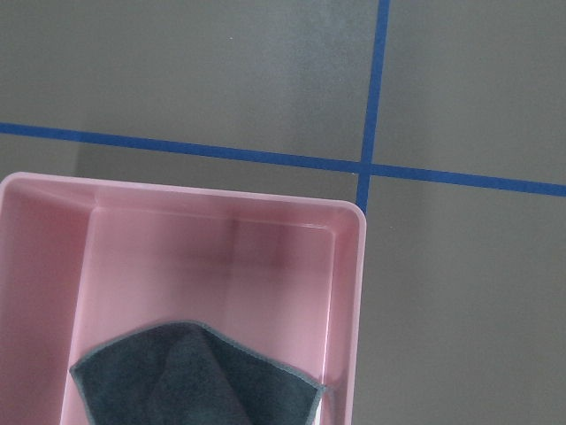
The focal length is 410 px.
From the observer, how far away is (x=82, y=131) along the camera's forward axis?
384mm

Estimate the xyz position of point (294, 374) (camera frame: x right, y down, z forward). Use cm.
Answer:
(0.9, 14.0, 35.0)

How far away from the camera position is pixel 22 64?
1.296ft

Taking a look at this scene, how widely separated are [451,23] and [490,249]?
0.210 metres

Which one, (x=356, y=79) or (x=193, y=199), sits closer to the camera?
(x=193, y=199)

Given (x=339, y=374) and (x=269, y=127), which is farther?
(x=269, y=127)

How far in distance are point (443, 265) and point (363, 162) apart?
113mm

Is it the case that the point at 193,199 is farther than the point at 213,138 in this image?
No

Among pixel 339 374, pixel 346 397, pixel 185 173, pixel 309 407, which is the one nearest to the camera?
pixel 346 397

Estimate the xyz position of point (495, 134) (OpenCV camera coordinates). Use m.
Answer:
(0.189, -0.069, 0.365)

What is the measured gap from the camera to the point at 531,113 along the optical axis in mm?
365

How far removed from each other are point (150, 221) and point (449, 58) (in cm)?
31.1

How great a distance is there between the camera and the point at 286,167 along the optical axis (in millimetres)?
371

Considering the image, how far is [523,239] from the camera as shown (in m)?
0.354

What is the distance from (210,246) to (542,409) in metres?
0.313

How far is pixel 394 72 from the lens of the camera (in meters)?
0.376

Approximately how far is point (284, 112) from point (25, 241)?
23.4cm

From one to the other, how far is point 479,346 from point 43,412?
0.369 metres

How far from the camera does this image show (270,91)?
1.245 ft

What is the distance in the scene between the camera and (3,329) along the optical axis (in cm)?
28.7

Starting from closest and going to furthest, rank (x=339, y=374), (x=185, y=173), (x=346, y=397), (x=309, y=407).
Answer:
(x=346, y=397)
(x=339, y=374)
(x=309, y=407)
(x=185, y=173)

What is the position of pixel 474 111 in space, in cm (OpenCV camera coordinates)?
(17.1, -9.0, 36.8)

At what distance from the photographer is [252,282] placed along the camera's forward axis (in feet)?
1.184
